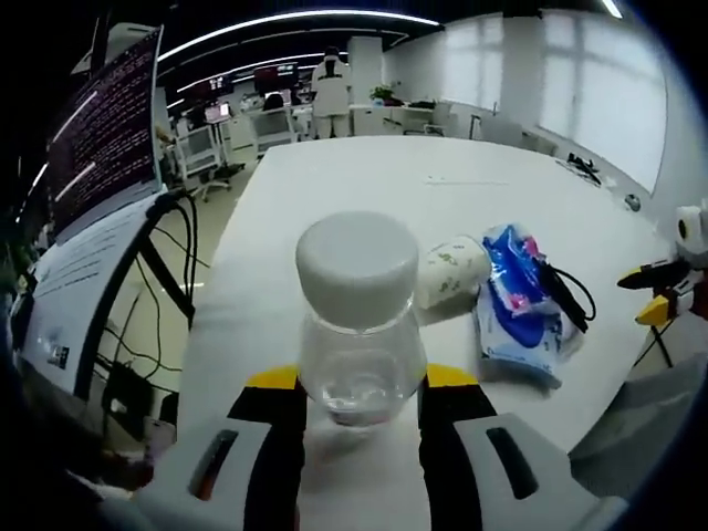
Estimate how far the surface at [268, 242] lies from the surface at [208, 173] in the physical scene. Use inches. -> 119.2 inches.
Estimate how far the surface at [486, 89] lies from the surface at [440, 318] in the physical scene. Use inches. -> 151.4 inches.
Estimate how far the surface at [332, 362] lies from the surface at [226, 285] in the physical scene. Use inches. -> 11.0 inches.
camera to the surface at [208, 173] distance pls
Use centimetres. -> 243.8 centimetres.
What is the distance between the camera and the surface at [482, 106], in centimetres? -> 259.7 centimetres.
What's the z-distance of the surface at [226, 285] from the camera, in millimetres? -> 288 millimetres.
